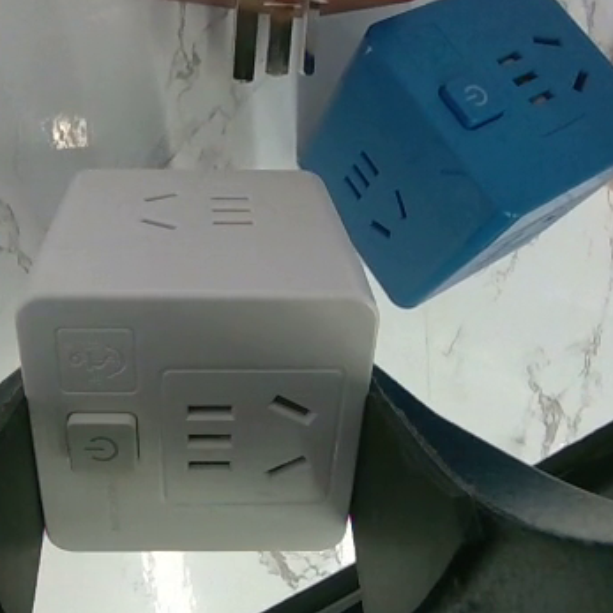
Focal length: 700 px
Operator: In the picture, would the blue block seen at column 479, row 115 be moved right or left to get to the white power cube seen at column 196, row 315?
Robot: left
Operator: Is the white power cube seen at column 196, row 315 too wide to fit in the gripper, which opens to 3 centimeters? (yes/no)
Robot: yes
Operator: Assuming the white power cube seen at column 196, row 315 stays put, should the blue block seen at column 479, row 115 be carried down or up in the picture to reach it?
Robot: down
